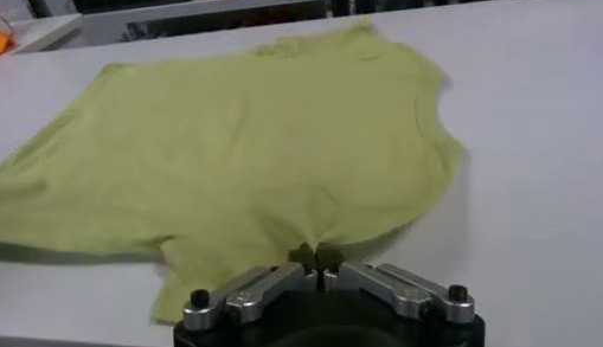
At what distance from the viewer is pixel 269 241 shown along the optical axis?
29.2 centimetres

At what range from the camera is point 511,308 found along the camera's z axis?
244 mm

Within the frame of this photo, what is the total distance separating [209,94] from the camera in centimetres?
52.1

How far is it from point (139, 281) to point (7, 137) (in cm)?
38.5

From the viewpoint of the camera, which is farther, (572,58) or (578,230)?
(572,58)

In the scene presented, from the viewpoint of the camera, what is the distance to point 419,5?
1.239m

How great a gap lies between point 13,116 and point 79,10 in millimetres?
903

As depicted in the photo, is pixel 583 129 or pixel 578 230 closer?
pixel 578 230

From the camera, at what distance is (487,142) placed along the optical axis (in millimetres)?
368

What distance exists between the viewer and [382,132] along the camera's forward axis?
39.9cm

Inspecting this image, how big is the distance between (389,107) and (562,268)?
235mm

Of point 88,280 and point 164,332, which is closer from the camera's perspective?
point 164,332

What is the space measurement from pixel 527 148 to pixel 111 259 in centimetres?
37.8

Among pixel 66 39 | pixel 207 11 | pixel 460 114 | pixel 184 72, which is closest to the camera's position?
pixel 460 114

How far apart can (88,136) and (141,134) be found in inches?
2.97

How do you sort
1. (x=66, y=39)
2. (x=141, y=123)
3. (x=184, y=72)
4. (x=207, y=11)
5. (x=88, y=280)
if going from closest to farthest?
(x=88, y=280) → (x=141, y=123) → (x=184, y=72) → (x=66, y=39) → (x=207, y=11)

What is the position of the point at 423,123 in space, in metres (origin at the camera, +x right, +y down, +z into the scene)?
(0.125, -0.051, 0.399)

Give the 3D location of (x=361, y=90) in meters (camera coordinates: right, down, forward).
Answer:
(0.073, -0.099, 0.470)

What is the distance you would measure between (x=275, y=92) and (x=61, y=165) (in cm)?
26.1

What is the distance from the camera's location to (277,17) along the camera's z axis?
1304 millimetres

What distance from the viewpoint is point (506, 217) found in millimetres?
297

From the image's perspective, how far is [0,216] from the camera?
1.202ft

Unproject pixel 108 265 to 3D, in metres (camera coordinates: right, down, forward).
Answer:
(-0.161, 0.077, 0.328)
